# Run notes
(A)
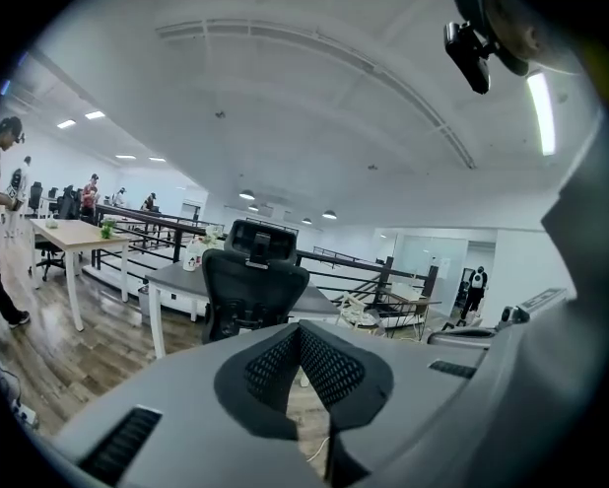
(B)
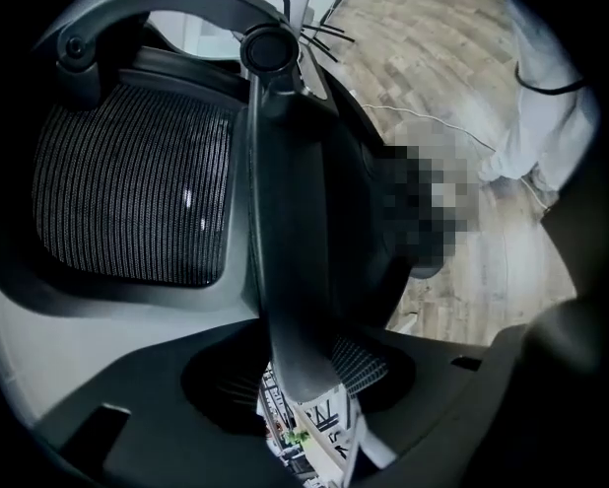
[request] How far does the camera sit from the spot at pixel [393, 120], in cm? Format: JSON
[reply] {"result_cm": 79.3}
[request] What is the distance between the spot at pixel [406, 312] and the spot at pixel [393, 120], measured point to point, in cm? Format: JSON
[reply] {"result_cm": 136.2}
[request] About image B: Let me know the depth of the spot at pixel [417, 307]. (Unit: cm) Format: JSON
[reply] {"result_cm": 80.0}
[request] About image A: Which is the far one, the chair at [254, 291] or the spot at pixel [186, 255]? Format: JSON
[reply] {"result": "spot at pixel [186, 255]"}
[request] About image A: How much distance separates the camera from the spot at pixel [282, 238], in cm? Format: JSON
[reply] {"result_cm": 65.1}
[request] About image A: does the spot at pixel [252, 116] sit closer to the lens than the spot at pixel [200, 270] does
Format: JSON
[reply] {"result": false}
